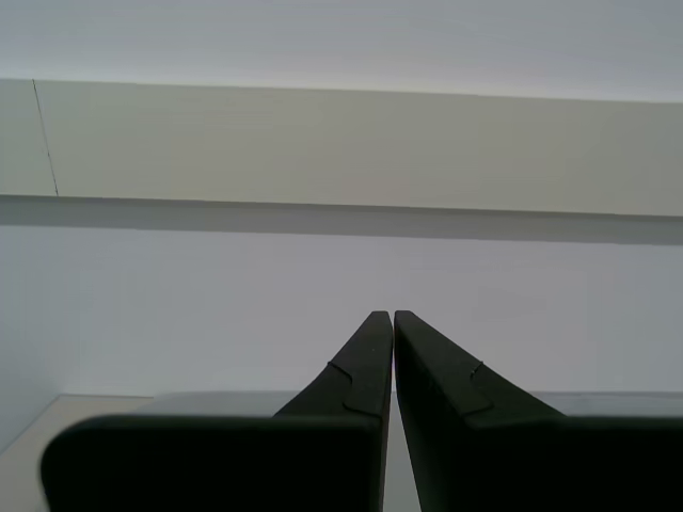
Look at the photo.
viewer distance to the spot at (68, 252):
521 mm.
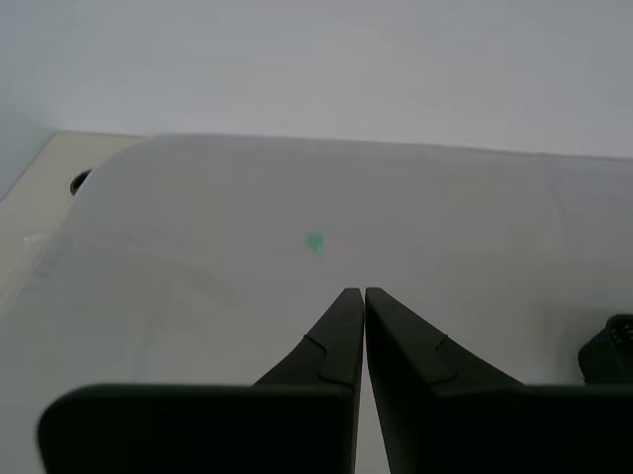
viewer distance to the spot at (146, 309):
408 mm.
